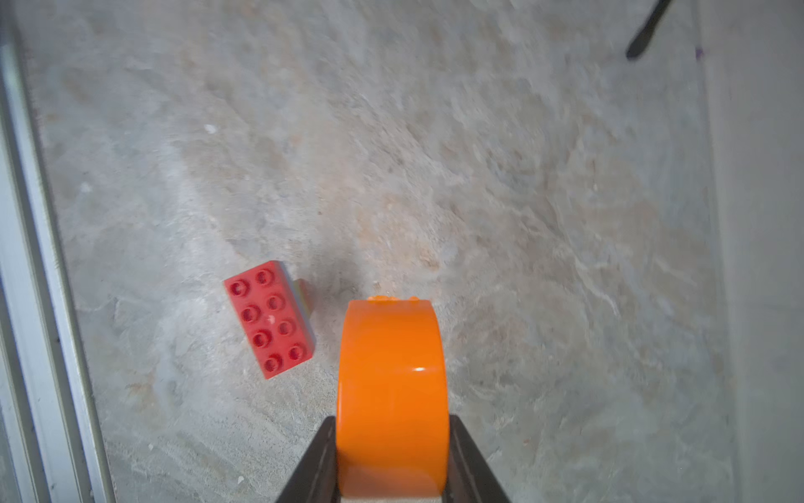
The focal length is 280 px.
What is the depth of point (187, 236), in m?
0.259
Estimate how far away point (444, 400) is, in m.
0.079
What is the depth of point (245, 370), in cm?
26.7
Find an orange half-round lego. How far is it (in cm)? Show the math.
Pixel: (392, 425)
Edges: (337, 397), (447, 397)
Size in the image = 447 - 337 = 110 px
Real size ≈ 3.0 cm
Depth = focal length · real size / size in the image = 280 · 3.0 / 110 = 7.6 cm
